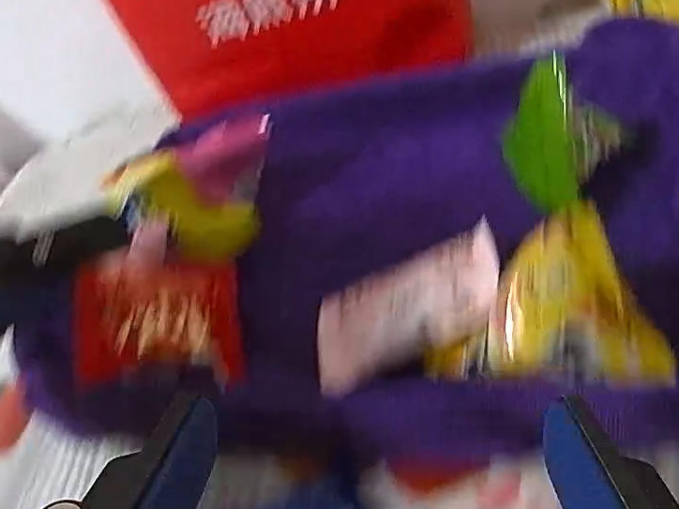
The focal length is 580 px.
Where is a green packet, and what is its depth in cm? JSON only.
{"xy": [554, 145], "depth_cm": 21.8}
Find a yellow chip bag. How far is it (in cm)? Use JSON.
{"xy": [565, 315], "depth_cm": 16.3}
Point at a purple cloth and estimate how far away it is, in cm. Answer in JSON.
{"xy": [377, 171], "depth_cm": 31.5}
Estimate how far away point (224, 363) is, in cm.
23.4
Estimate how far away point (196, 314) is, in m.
0.236
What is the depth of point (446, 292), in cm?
21.1
